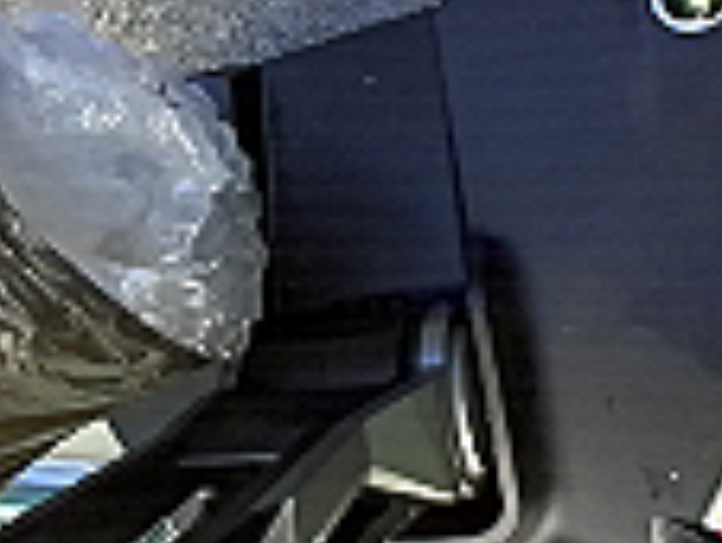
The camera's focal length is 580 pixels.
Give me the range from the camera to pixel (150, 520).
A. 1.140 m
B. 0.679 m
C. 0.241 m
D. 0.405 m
C
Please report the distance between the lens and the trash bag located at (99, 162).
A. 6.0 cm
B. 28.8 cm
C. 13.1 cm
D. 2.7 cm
B
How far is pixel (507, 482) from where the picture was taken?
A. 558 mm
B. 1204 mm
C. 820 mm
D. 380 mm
D
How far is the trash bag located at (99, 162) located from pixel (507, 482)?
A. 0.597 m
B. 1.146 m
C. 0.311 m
C
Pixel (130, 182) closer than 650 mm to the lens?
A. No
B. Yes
B
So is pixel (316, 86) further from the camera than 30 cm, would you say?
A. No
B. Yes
B
